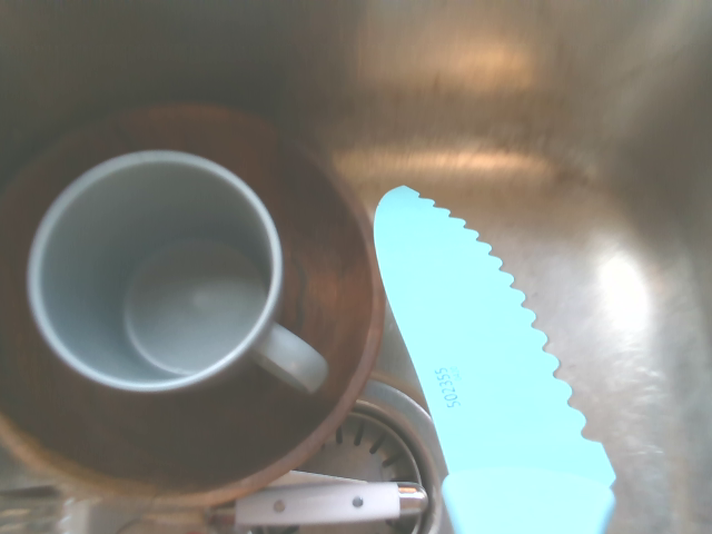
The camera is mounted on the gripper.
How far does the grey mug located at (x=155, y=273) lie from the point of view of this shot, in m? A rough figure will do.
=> Approximately 0.32 m.
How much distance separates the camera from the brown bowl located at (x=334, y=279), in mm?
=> It's about 326 mm away.
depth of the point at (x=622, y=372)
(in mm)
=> Looks like 333 mm.
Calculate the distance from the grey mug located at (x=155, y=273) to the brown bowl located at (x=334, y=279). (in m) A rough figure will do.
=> Just about 0.08 m.
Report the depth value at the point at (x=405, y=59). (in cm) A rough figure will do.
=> About 32 cm.
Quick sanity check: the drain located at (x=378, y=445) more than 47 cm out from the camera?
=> Nope
